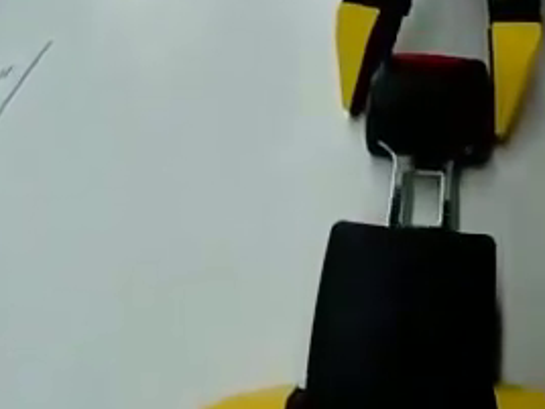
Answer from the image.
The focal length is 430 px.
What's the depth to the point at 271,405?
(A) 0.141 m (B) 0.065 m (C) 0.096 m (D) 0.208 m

(C) 0.096 m

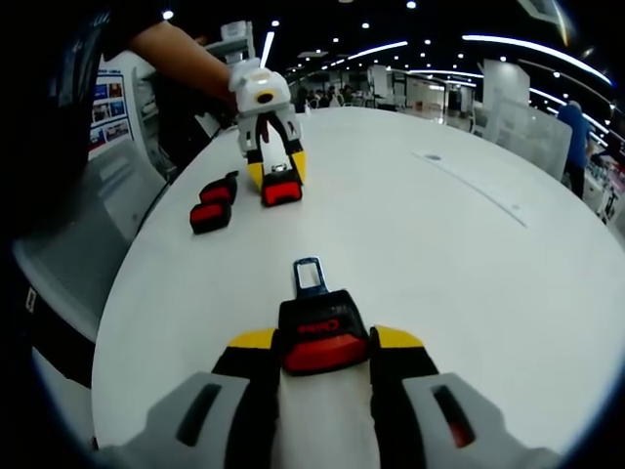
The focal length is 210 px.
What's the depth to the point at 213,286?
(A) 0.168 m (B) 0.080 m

(A) 0.168 m

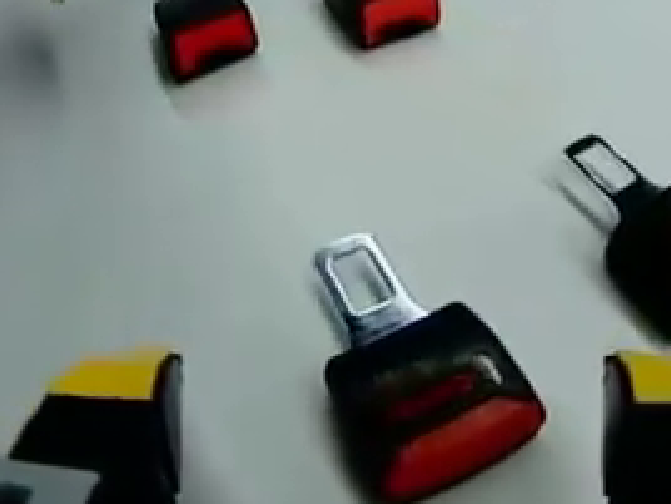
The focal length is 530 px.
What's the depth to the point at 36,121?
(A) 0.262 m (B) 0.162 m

(A) 0.262 m

